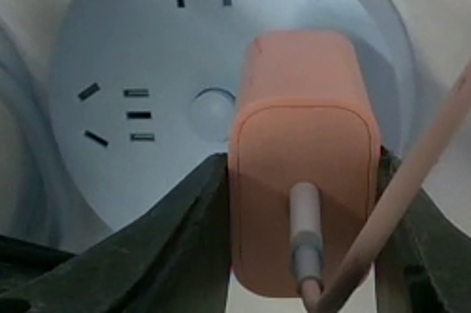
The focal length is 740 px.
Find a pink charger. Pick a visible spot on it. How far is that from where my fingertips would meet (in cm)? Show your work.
Where the fingertips would meet: at (303, 171), depth ≈ 14.9 cm
Pink charger: at (304, 129), depth ≈ 13.4 cm
Forward = object depth - fingertip depth = 13.4 - 14.9 = -1.5 cm
Right of the fingertips ≈ 0.1 cm
Down from the fingertips ≈ -0.9 cm
Distance = √(forward² + right² + down²) = √((-1.5)² + 0.1² + (-0.9)²) = 1.8 cm
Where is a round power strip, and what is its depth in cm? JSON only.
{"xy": [161, 25], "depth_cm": 19.4}
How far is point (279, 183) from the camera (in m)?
0.123
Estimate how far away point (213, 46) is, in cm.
19.2
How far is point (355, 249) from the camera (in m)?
0.093
